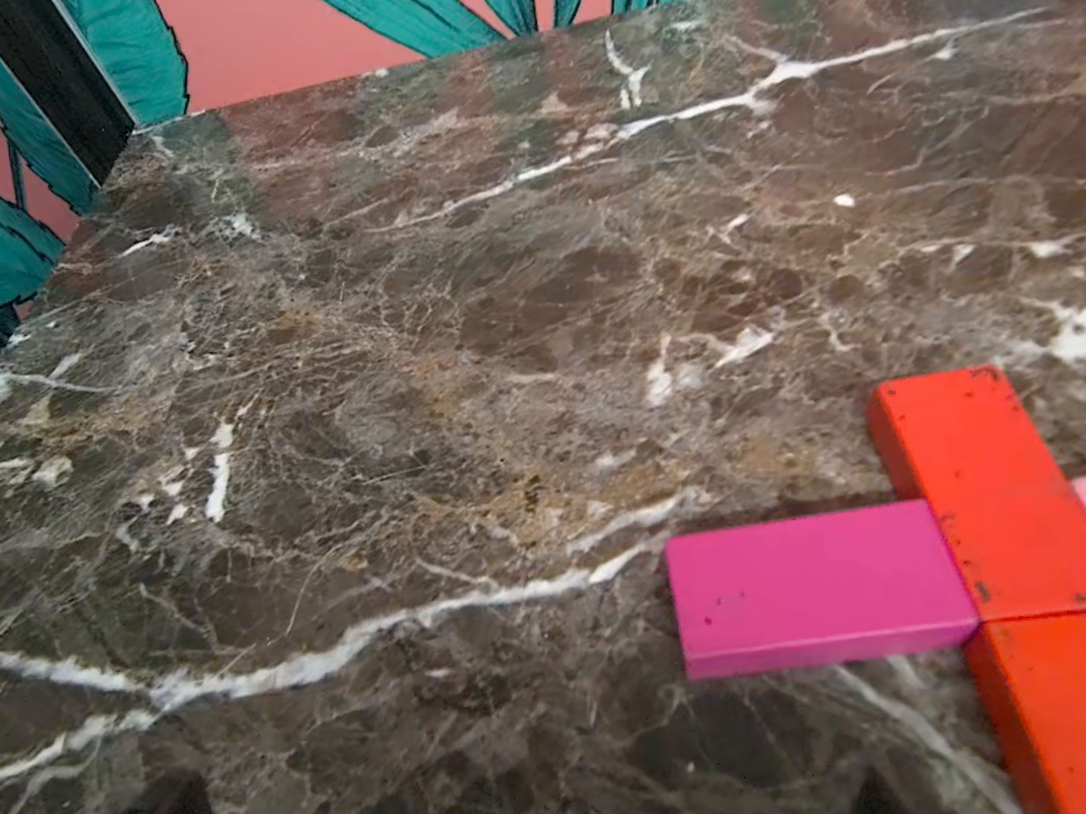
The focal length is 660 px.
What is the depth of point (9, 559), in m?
0.223
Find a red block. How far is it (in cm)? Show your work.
Location: (953, 431)
Edges: (944, 534), (1057, 465)
Size in pixels = √((1057 − 944)² + (534 − 465)²) = 132 px
Real size ≈ 3.2 cm
Depth = focal length × real size ÷ size in pixels = 660 × 3.2 ÷ 132 = 16.0 cm
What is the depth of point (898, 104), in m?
0.258
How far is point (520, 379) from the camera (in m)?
0.220
